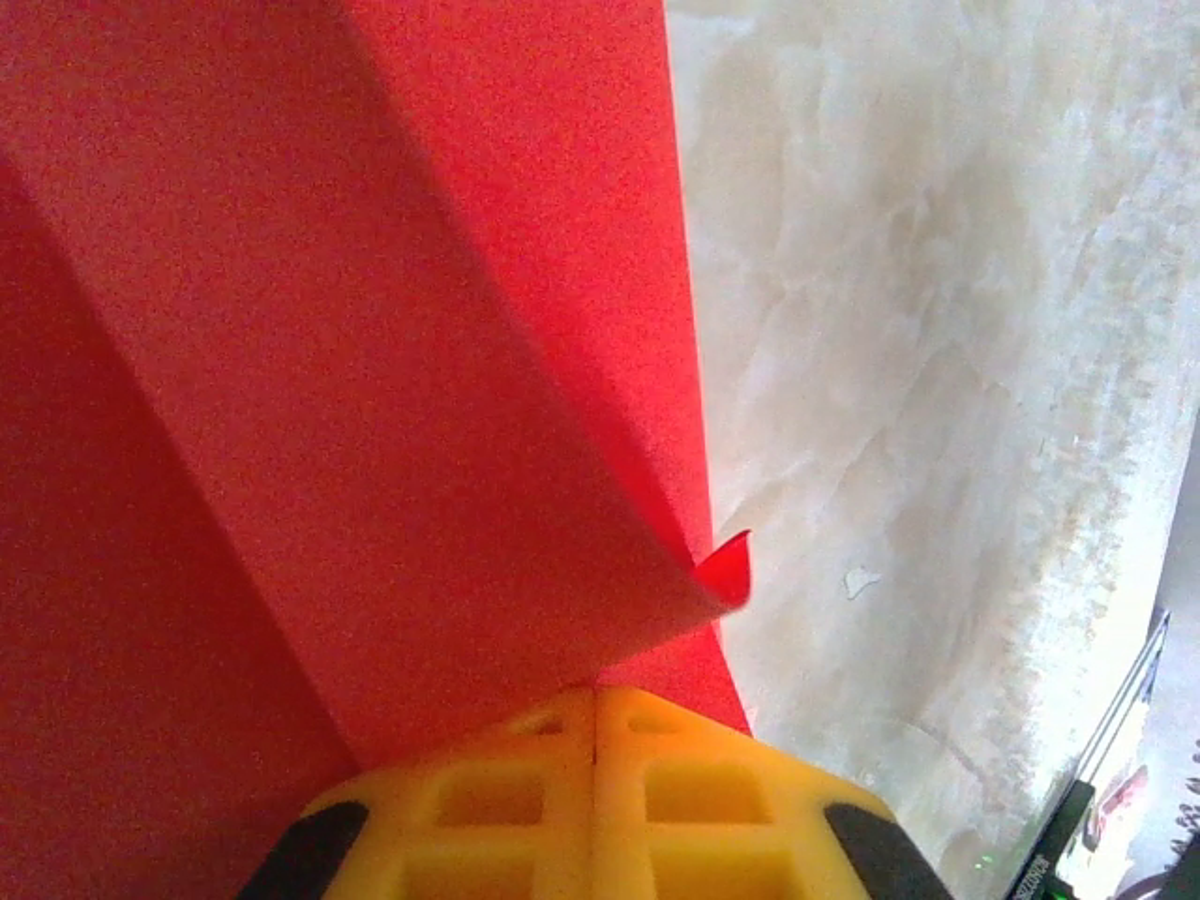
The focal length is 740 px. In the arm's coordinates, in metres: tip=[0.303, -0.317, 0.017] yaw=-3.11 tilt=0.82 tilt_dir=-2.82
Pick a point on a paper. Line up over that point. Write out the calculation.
Paper: at (377, 375)
Going straight down, the gripper lands at: (587, 721)
Gap right in the image ~ -0.029 m
Gap up in the image ~ 0.048 m
Image right, in the arm's axes = (cos(yaw), sin(yaw)) = (cos(-3.11), sin(-3.11)) = (-1.000, -0.032)
Image up, in the arm's axes = (-sin(yaw), cos(yaw)) = (0.032, -1.000)
Move = gap right * image right + gap up * image up = -0.029 * (-1.000, -0.032) + 0.048 * (0.032, -1.000) = (0.031, -0.047) m
Target = tip + move = (0.303, -0.317) + (0.031, -0.047) = (0.334, -0.364) m
Distance to move = sqrt(0.031**2 + (-0.047)**2) = 0.056 m
Lined up to begin with (within 0.02 m)? 0.056 >= 0.02, so no
